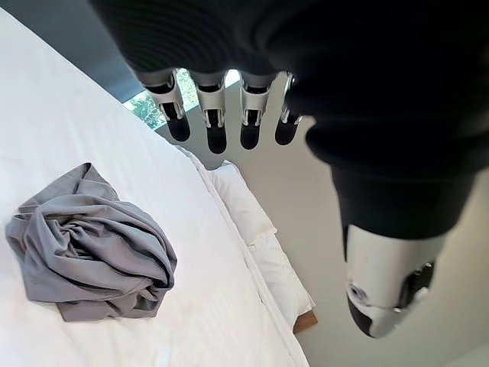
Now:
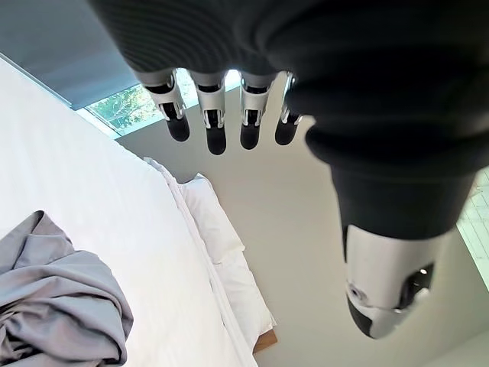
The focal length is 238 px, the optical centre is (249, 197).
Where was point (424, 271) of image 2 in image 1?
on the gripper
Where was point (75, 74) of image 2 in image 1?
[105, 78]
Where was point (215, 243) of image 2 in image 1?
[246, 226]
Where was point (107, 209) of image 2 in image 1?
[145, 177]
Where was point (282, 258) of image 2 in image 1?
[315, 238]
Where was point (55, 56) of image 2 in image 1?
[87, 62]
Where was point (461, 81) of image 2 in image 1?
on the gripper
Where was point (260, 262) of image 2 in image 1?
[292, 243]
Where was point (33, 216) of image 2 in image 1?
[82, 167]
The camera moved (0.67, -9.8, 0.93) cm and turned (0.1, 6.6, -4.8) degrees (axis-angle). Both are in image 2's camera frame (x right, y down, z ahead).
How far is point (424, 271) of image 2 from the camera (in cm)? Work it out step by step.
Same point in image 1: it moves with the camera, so can't triangulate
Depth ≈ 8.1 cm
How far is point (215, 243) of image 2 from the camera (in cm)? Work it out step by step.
Same point in image 1: (246, 226)
Lens distortion: small
Corrected for the turn = (246, 226) rotated by (-0.1, -6.6, 4.8) degrees = (216, 225)
Shift in y = 225 - 243 = -18 px
Pixels from centre = 225 - 197 = 28 px
Depth = (focal length * move down - pixels from centre * move ahead) / shift = (238 * (-9.8) - 28 * 0.93) / (-18) = (-2332.4 - 26.04) / (-18) = -2358.44 / (-18) = 131.0 cm
